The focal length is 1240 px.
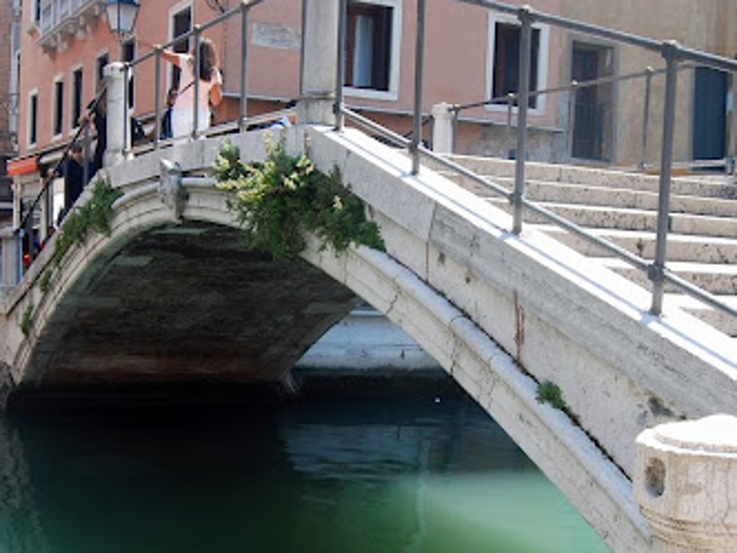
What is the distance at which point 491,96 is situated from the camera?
1215cm

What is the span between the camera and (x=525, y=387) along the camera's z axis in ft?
12.9

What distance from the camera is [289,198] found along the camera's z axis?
5519 mm

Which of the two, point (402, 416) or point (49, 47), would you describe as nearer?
point (402, 416)

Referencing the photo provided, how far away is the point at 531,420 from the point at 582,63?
9.43 m

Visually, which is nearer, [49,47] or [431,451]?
[431,451]

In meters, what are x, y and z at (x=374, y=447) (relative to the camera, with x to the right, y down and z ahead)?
(0.05, 1.40, 10.15)

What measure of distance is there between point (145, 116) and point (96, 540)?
5834 millimetres

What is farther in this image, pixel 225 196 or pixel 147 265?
pixel 147 265

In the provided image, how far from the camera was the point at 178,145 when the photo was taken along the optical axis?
722 cm

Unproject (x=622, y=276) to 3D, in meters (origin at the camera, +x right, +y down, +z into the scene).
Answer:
(0.83, 0.00, 4.11)

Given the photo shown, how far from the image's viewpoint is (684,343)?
128 inches

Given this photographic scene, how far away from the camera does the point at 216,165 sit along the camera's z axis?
21.0 feet

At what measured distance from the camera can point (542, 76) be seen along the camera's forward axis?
12.2 metres

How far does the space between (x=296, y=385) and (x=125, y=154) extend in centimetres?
427

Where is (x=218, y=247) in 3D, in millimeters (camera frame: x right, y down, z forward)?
(-1050, -201, 8690)

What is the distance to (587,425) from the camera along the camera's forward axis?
12.1 feet

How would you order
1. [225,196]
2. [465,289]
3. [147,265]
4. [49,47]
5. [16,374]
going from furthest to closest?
[49,47] → [16,374] → [147,265] → [225,196] → [465,289]

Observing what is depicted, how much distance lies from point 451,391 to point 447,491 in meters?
4.08

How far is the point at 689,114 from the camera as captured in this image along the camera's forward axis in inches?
492

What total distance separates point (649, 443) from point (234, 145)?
4.83 m

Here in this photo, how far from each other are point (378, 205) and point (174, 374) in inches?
277

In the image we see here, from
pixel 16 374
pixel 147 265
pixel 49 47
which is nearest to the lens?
pixel 147 265
